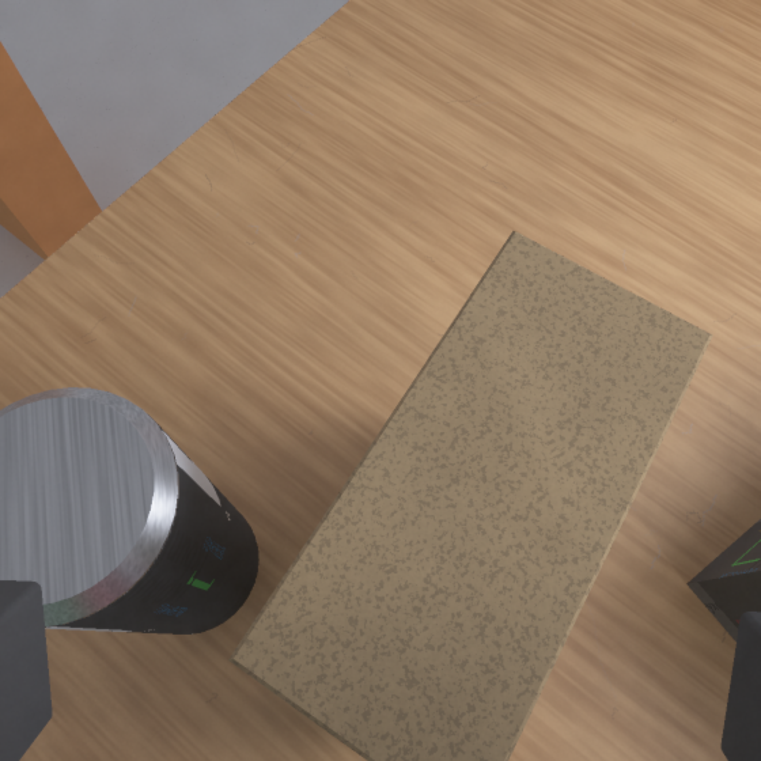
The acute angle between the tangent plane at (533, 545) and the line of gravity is 90 deg.
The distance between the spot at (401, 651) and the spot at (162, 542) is 58 mm.
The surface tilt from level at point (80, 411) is 0 deg.
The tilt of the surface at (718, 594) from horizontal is 90 deg.
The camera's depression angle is 68 deg.
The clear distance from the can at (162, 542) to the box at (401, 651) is 28 mm.
